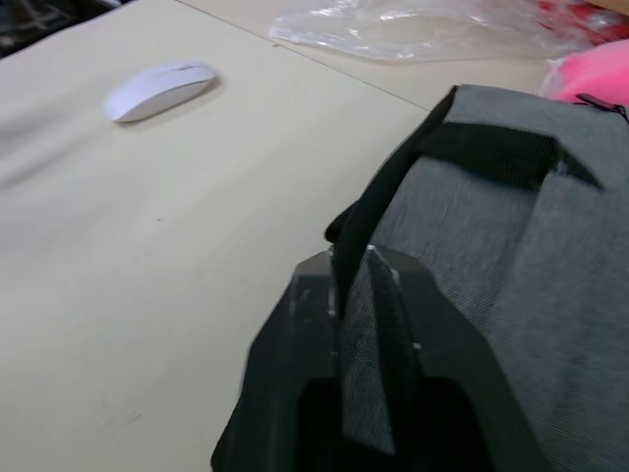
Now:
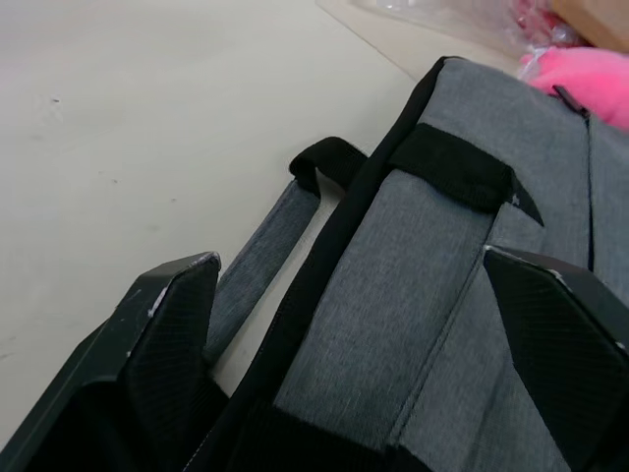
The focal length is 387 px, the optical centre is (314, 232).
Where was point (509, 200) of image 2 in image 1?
moved
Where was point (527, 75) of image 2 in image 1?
[552, 83]
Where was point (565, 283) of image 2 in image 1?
on the gripper
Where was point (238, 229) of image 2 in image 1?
hidden
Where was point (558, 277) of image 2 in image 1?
on the gripper
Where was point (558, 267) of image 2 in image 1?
on the gripper
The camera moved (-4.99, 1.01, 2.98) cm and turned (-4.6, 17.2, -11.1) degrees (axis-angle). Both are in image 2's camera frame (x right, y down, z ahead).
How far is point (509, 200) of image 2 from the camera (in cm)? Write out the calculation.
Same point in image 1: it moved, so can't triangulate
Depth by eye ≈ 14.9 cm
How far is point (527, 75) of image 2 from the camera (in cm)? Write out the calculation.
Same point in image 1: (552, 83)
Lens distortion: small
With the camera's turn undone = (552, 83) rotated by (4.6, -17.2, 11.1) degrees = (441, 102)
Disparity in x = 441 − 527 = -86 px
Pixels from centre = 441 − 314 = 127 px
Depth = (focal length × move right − pixels from centre × move ahead) ÷ disparity = (387 × (-4.99) − 127 × 2.98) ÷ (-86) = (-1931.13 − 378.46) ÷ (-86) = -2309.59 ÷ (-86) = 26.9 cm
